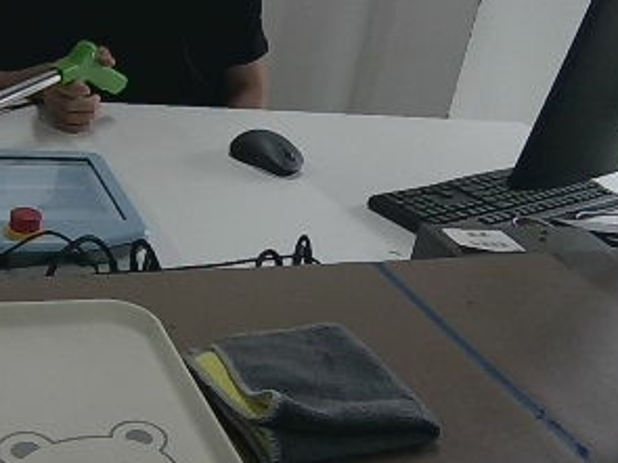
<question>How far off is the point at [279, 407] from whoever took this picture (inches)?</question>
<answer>21.9 in</answer>
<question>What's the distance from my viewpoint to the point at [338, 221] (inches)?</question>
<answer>47.0 in</answer>
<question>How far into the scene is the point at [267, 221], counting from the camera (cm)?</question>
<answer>114.7 cm</answer>
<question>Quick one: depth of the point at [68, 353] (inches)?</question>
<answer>24.1 in</answer>
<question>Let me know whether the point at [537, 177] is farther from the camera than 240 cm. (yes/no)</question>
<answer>no</answer>
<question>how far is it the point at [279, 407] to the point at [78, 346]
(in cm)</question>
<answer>14.6 cm</answer>
